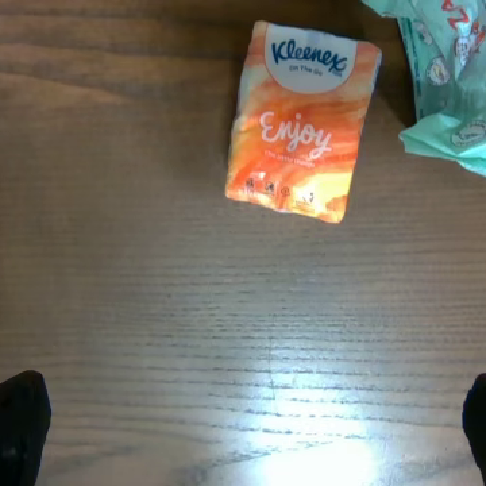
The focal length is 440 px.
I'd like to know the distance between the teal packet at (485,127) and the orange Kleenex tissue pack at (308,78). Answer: Just about 0.068 m.
